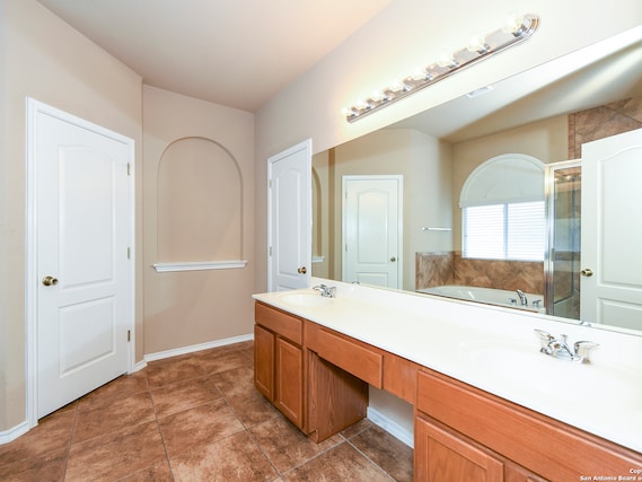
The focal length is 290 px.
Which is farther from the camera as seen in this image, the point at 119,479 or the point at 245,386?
the point at 245,386

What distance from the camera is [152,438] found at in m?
1.77

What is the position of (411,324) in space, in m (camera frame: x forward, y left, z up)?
(1.48, -0.45, -0.42)

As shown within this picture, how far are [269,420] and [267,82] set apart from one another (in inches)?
113

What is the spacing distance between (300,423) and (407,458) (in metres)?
0.62

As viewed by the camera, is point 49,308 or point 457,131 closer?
point 457,131

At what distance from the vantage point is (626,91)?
105 centimetres

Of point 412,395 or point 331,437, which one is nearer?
point 412,395

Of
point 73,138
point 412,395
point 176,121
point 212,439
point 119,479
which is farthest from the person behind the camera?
point 176,121

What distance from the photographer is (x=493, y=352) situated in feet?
3.82

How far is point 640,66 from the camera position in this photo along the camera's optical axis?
1.04 m

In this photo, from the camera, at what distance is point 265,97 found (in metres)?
3.14

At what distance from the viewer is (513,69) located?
1307 millimetres

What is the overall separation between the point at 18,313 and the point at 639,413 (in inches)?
113

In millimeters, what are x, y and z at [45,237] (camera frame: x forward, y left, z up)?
(1971, 1875, 23)

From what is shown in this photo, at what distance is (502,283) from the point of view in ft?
4.51

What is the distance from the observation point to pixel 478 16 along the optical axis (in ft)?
4.66

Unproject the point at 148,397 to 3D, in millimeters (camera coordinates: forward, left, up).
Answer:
(2229, 1322, -1200)

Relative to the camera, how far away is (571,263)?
1178mm

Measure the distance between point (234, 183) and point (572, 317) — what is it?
3.24 meters

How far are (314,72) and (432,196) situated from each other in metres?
1.68

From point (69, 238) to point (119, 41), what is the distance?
155cm

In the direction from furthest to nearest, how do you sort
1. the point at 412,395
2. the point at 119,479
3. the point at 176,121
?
the point at 176,121
the point at 119,479
the point at 412,395
